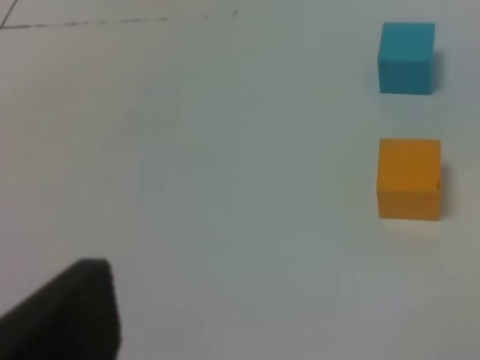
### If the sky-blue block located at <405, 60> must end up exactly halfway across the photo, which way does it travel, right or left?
left

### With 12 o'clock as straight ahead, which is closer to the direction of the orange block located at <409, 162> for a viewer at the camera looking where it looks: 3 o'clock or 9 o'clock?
3 o'clock

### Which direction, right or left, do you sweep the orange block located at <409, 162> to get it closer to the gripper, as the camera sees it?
left

